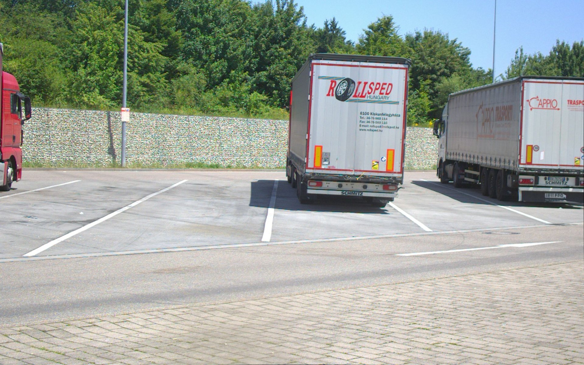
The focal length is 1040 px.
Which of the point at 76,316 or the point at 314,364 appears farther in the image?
the point at 76,316

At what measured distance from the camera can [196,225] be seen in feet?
70.2

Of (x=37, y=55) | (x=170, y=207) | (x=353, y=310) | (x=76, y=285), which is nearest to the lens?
(x=353, y=310)

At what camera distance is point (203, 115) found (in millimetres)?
52161

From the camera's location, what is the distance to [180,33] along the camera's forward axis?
5604 centimetres

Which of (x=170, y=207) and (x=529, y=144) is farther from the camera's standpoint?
(x=529, y=144)

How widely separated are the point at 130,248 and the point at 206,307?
7.95 m

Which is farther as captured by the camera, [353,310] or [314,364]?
[353,310]

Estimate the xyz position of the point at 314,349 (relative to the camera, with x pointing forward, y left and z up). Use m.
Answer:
(7.72, -0.18, -1.26)

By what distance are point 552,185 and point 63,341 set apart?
86.7 ft

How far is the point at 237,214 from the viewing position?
80.9 ft

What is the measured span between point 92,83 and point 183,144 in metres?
5.28

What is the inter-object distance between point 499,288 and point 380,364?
448 cm

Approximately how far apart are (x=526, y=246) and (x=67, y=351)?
41.2 ft

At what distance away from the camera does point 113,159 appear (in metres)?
47.9

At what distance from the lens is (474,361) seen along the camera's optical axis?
744cm

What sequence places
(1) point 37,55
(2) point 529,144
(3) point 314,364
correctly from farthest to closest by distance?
(1) point 37,55, (2) point 529,144, (3) point 314,364

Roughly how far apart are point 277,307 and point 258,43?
49412 millimetres

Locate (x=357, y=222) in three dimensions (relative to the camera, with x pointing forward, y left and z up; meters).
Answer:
(23.83, -1.54, -0.99)

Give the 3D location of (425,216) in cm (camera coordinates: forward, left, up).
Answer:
(2655, -346, -96)

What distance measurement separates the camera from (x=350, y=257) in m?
15.9

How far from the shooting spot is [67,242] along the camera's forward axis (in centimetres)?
1739

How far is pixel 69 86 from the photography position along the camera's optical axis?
48.6 metres
